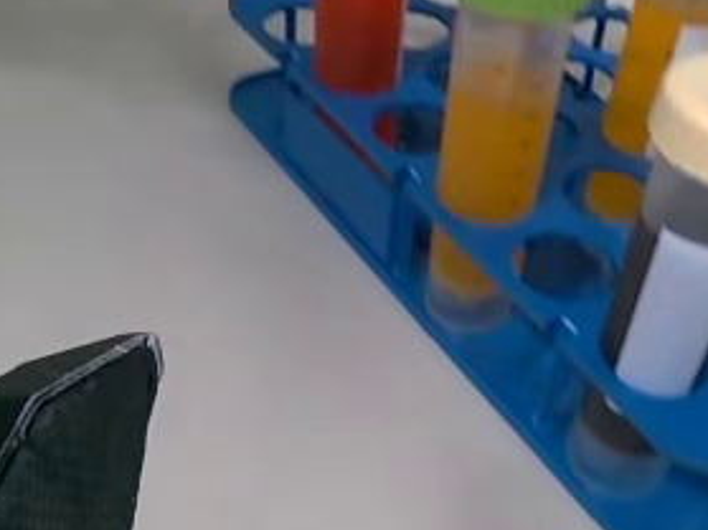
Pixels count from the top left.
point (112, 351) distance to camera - 0.09 m
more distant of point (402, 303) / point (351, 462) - point (402, 303)
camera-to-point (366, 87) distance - 0.32 m
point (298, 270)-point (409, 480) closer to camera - point (409, 480)
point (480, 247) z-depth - 0.26 m
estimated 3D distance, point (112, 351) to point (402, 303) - 0.22 m
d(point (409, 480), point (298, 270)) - 0.09 m
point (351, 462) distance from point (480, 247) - 0.07 m
